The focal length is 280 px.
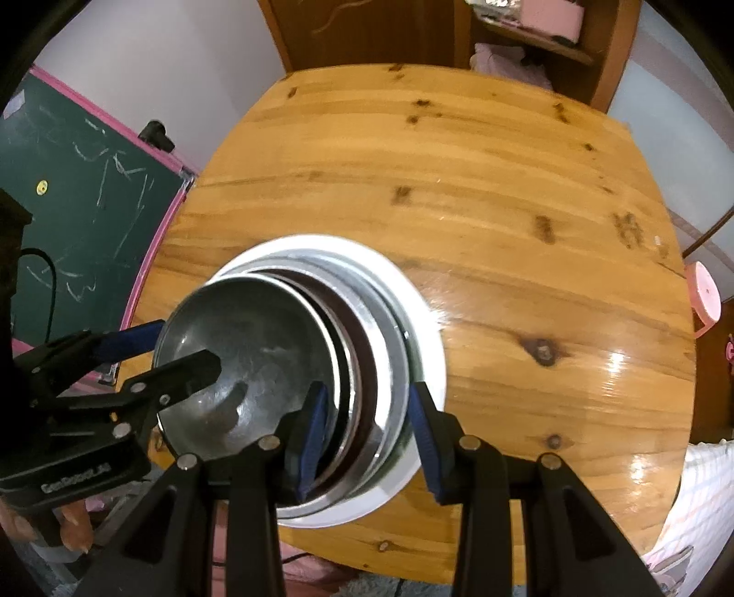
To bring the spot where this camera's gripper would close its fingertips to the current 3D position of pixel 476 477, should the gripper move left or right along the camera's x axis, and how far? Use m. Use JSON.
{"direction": "right", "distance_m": 0.028}

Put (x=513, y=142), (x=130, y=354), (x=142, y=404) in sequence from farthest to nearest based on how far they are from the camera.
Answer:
(x=513, y=142)
(x=130, y=354)
(x=142, y=404)

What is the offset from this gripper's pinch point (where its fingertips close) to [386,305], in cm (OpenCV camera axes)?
(1.0, -4.3, 5.0)

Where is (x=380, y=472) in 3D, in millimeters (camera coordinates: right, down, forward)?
(8, 101, 160)

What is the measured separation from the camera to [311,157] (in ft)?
0.917

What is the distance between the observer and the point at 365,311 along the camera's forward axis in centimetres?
14.9

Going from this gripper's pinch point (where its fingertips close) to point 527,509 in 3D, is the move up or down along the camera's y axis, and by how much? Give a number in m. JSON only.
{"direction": "down", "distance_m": 0.021}

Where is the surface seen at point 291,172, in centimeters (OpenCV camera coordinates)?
(-8.7, -15.9, 27.6)

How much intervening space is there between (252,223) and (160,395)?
0.215 meters

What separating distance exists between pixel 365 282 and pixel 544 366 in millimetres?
150

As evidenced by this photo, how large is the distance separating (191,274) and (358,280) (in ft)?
0.646

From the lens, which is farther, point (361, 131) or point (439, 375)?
point (361, 131)

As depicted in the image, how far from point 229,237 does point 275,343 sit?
18.2cm

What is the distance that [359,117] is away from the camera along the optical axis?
0.294 meters

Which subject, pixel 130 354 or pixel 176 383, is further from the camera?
pixel 130 354

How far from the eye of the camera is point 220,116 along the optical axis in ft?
2.633

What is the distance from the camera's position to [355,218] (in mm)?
243

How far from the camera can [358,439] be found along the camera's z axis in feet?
0.404

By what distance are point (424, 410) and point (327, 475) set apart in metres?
0.055

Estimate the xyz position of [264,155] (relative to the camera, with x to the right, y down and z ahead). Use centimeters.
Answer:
(-13.3, -20.3, 29.7)

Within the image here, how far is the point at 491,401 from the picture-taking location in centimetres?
18.1

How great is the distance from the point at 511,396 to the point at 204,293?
0.213 m

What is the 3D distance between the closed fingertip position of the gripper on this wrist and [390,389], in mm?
15

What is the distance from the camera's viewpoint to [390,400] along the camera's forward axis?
5.45 inches

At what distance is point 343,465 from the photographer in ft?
0.385

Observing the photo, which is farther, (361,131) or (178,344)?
(361,131)

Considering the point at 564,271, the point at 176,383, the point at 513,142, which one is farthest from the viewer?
the point at 513,142
